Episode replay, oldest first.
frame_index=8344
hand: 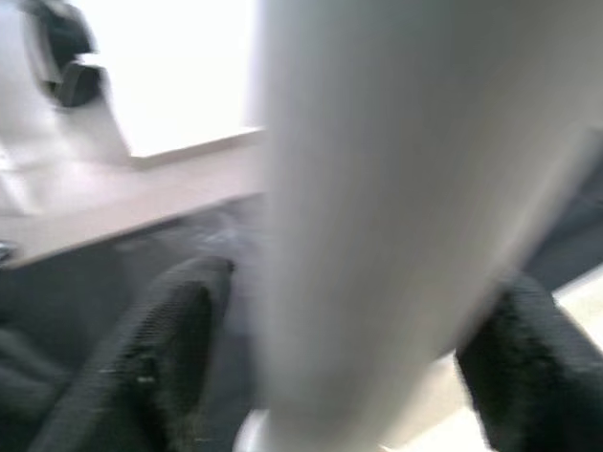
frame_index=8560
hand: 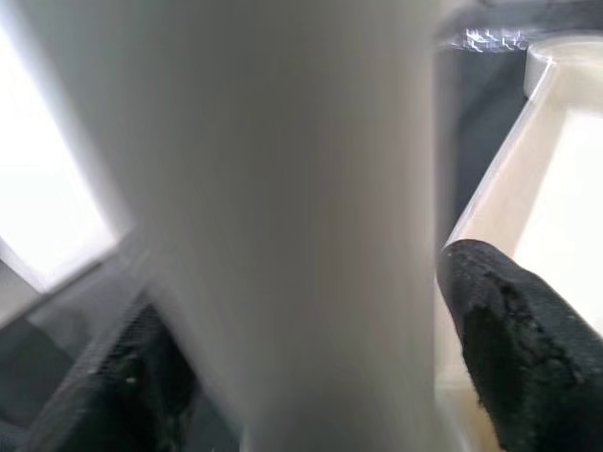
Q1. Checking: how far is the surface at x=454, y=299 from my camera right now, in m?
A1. ~0.072 m

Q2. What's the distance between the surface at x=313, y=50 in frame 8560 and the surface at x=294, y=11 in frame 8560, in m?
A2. ~0.006 m

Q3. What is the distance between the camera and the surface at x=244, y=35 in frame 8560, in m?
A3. ~0.057 m

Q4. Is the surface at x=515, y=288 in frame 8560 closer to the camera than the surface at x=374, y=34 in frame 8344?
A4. no

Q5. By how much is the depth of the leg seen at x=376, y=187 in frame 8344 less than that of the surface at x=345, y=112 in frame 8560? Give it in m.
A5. 0.025 m

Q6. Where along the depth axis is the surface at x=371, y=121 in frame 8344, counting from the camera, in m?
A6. ~0.045 m

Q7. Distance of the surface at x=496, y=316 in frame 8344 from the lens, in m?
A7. ~0.067 m

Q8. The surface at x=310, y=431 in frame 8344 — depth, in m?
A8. ~0.080 m

